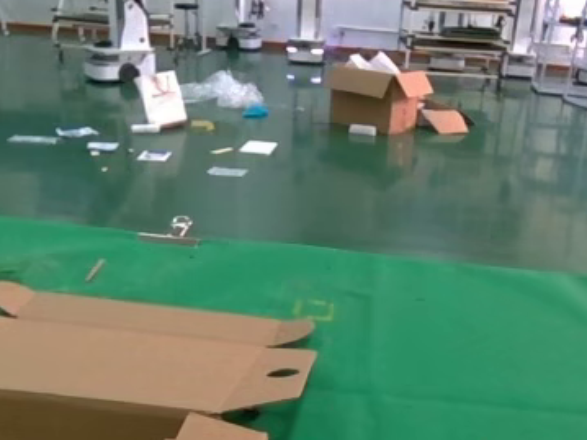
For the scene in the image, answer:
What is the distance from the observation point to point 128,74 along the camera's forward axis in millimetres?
4763

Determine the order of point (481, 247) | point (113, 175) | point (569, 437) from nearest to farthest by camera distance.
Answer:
point (569, 437), point (481, 247), point (113, 175)

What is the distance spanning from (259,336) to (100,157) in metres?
3.034

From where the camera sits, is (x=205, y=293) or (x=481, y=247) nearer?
(x=205, y=293)

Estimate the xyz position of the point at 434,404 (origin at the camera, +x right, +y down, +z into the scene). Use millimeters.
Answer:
(110, 144, 486)

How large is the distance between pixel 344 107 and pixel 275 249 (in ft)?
11.343

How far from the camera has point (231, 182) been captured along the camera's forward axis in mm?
3168

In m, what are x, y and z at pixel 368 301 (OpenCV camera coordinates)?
(0.076, 0.082, 0.637)

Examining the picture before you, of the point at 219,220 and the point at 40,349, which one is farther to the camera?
the point at 219,220

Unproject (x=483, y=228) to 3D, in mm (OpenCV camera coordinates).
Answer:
(826, 36, 2744)

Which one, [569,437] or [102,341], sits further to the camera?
[102,341]

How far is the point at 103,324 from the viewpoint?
57.7 centimetres

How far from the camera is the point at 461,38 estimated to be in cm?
517.3

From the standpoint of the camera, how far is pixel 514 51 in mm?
5199

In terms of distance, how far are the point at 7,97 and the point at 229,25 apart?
2.185 meters

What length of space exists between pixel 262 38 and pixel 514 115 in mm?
2435

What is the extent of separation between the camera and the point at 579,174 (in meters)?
3.424

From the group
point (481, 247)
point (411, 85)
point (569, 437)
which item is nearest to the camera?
point (569, 437)

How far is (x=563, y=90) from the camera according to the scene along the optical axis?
16.353ft

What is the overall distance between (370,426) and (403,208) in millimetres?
2521

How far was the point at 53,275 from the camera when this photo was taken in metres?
0.673

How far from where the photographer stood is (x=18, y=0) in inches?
231.07

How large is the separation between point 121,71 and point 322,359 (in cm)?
453.6
